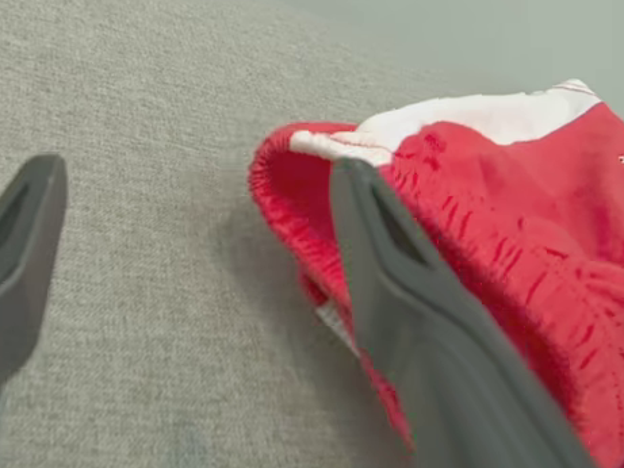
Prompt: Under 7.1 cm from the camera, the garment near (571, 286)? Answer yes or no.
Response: no

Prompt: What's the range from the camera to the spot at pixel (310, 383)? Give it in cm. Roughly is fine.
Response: Looks like 19 cm.

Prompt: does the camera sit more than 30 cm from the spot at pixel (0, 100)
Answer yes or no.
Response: no

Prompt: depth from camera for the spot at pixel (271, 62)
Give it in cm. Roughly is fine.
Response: Around 29 cm.

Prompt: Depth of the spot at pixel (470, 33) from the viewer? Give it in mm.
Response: It's 804 mm away.

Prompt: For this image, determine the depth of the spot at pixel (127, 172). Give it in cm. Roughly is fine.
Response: Depth: 19 cm.

